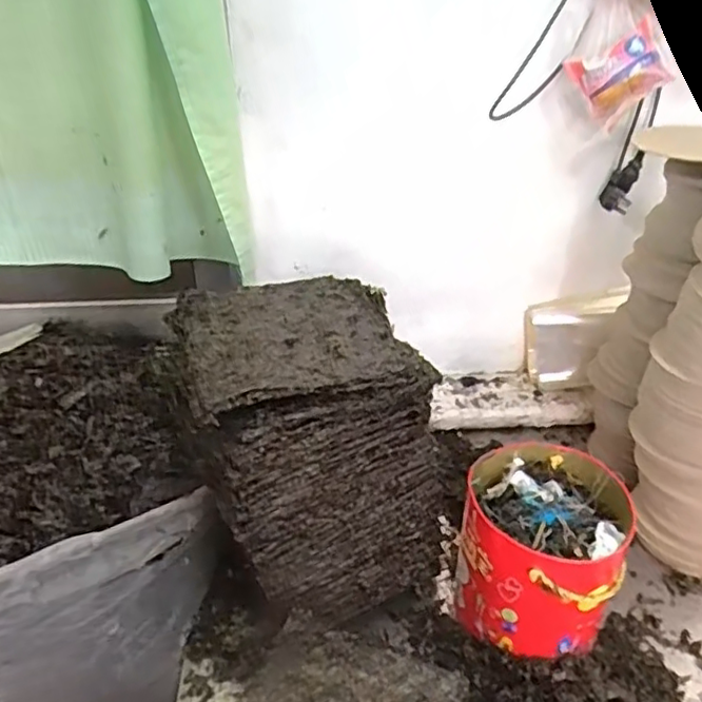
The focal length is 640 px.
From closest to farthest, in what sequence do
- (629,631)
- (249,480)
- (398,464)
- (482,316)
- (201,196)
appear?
(249,480) → (398,464) → (629,631) → (201,196) → (482,316)

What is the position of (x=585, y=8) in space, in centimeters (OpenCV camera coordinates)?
(29.0, -42.3, 79.7)

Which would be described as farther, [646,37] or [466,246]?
[466,246]

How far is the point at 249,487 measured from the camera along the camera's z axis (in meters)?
0.55

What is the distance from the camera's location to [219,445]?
0.54 meters

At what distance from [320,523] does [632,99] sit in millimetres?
653

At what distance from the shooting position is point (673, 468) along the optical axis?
2.533 ft

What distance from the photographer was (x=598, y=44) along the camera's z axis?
80.4 cm

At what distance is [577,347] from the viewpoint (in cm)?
108.5

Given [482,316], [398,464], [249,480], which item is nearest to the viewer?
[249,480]

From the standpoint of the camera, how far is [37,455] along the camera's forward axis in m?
0.68

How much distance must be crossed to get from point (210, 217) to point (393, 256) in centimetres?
28.6

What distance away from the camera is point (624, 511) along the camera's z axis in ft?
2.27

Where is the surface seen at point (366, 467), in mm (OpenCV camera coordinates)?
(14, 110, 608)

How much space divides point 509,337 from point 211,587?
2.010ft

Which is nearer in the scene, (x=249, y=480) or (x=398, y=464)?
(x=249, y=480)

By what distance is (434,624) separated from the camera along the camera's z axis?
73.2 cm

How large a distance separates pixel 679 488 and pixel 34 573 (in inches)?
28.04

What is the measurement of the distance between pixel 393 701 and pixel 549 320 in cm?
67.1

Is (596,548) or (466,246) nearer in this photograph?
(596,548)

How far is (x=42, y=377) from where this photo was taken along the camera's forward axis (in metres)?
0.74

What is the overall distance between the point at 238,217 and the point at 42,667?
558mm

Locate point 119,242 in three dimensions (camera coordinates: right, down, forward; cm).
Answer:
(-31.9, -14.9, 88.8)
